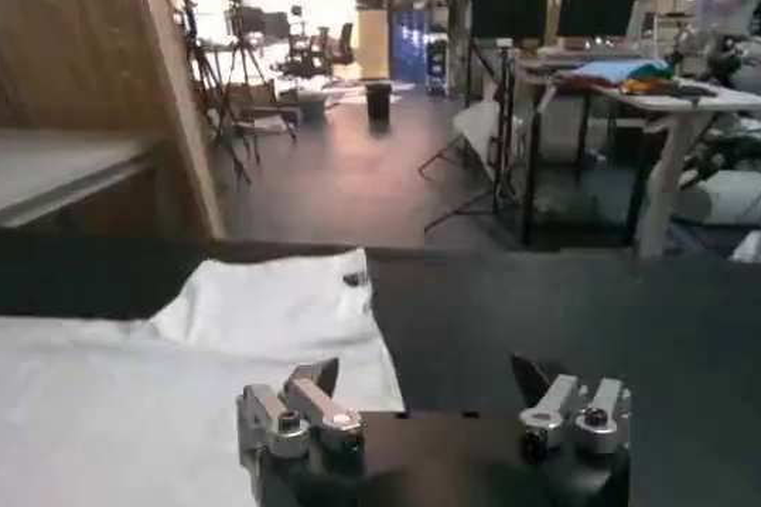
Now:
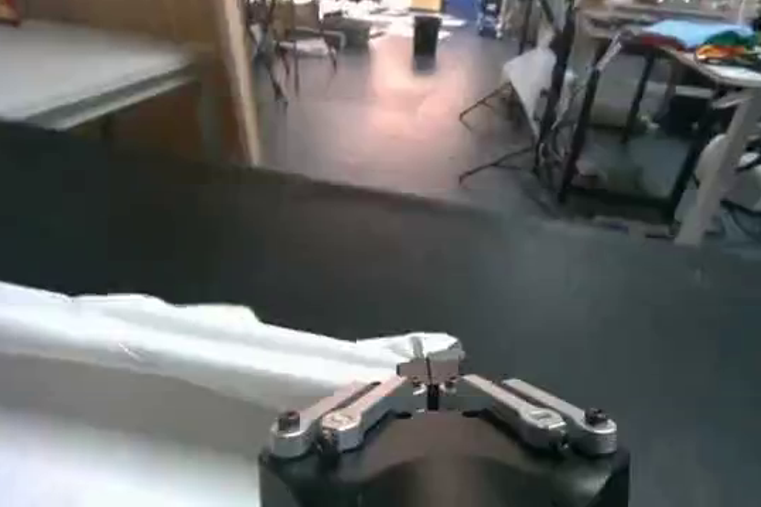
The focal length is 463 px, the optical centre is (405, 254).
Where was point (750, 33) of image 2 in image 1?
[666, 65]
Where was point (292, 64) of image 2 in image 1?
[251, 142]
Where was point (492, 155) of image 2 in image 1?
[454, 203]
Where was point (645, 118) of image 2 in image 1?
[593, 152]
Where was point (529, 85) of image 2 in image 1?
[479, 135]
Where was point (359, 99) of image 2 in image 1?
[321, 167]
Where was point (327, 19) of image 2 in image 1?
[283, 97]
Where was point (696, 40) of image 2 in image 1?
[619, 76]
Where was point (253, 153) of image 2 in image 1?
[215, 228]
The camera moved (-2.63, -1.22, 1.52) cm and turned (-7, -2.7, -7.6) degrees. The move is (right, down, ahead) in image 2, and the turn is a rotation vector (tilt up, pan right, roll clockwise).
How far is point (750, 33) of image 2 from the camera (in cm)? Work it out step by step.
Match in image 1: (666, 65)
Lens distortion: small
With the camera's turn undone = (666, 65) rotated by (7, 2.7, 7.6) degrees = (741, 30)
Disparity in x = 741 - 750 = -9 px, too small to triangulate
Depth by eye ≈ 138.7 cm
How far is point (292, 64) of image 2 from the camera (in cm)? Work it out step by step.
Match in image 1: (251, 142)
Lens distortion: small
With the camera's turn undone = (251, 142) rotated by (7, 2.7, 7.6) degrees = (289, 63)
Disparity in x = 289 - 292 = -3 px, too small to triangulate
Depth by eye ≈ 412.5 cm
